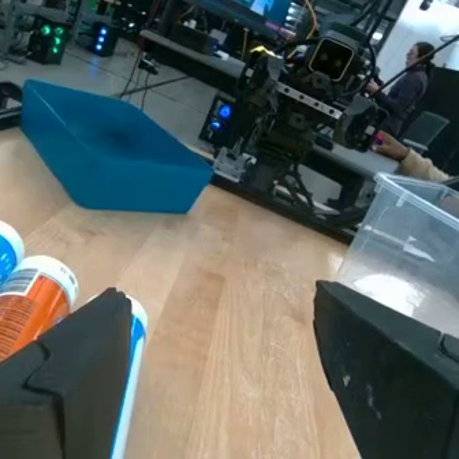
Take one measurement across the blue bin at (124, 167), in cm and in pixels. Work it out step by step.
Physical span ≈ 25.4 cm
Edges: (26, 136), (209, 177)
Span in pixels = √((209 − 26)² + (177 − 136)²) = 188 px
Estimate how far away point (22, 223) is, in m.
0.420
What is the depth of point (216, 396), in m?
0.316
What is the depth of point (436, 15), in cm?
421.9
